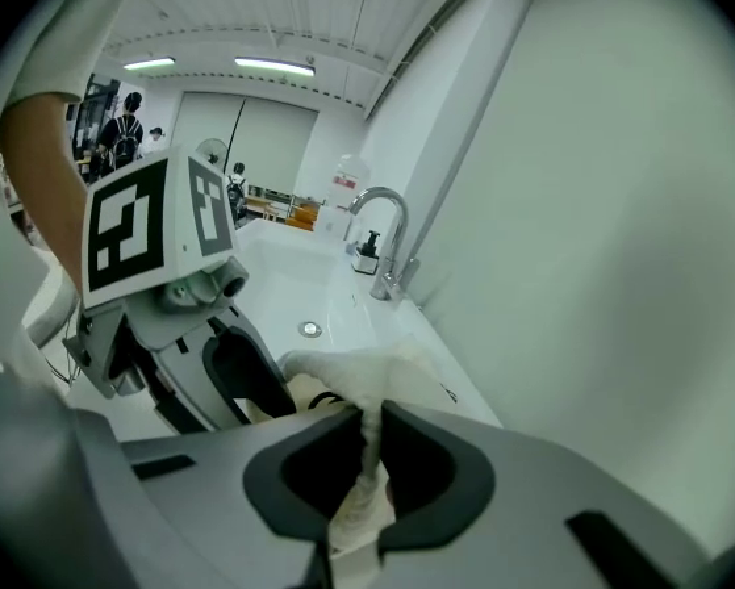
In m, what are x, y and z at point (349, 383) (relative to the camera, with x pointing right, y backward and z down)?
(-0.010, -0.105, 0.049)

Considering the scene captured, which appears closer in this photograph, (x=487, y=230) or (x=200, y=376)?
(x=200, y=376)

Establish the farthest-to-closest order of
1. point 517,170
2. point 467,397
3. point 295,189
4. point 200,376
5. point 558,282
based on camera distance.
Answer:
point 295,189, point 517,170, point 558,282, point 467,397, point 200,376

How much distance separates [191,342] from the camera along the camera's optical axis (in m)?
0.090

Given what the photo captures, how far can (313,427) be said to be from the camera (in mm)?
71

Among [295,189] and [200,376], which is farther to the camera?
[295,189]

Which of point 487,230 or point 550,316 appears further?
point 487,230

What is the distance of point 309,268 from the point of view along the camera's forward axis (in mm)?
746

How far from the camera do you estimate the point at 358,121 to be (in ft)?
11.117

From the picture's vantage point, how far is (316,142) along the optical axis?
11.540ft

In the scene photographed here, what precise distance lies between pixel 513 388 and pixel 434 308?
0.334 metres

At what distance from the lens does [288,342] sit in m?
0.475

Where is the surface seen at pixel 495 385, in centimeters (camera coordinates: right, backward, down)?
(26.5, -34.6, 18.9)

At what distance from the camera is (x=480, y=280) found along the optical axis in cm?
46.0

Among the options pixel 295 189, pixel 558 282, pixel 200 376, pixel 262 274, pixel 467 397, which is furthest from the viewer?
pixel 295 189

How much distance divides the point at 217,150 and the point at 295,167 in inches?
68.30

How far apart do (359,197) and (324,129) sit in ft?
14.771

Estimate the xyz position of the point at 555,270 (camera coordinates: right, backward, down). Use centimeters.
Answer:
(35.1, -28.6, -4.9)

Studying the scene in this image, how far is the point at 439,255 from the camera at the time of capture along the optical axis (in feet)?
2.097

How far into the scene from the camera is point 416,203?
675 millimetres

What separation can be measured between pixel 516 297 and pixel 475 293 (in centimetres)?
11.6

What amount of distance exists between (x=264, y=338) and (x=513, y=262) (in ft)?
1.997

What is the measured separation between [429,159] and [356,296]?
1.785 ft
